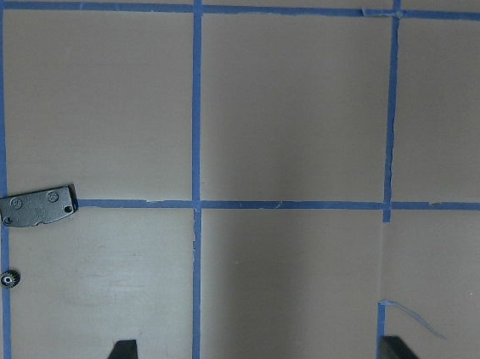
(1) Would the plate make it through a 0.026 m-wide passage? (Y/N)
Solution: N.
(2) How much length does the plate have? Tell me briefly.
Solution: Around 0.092 m, longest side.
